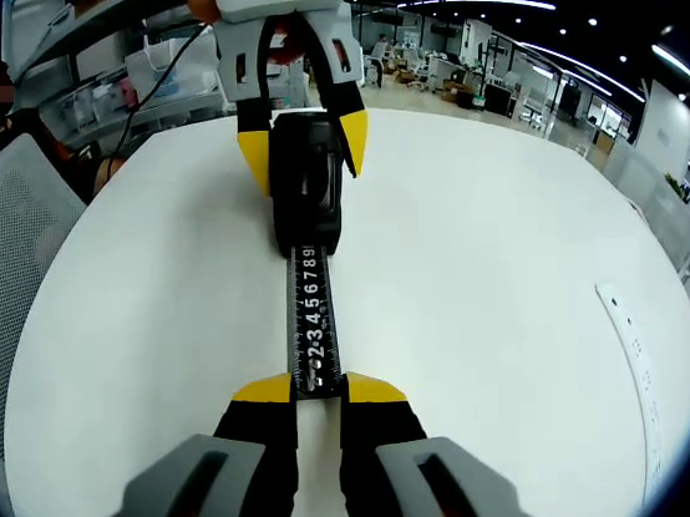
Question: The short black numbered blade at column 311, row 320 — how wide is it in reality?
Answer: 2.3 centimetres.

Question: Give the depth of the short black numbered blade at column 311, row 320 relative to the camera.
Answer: 13.4 centimetres.

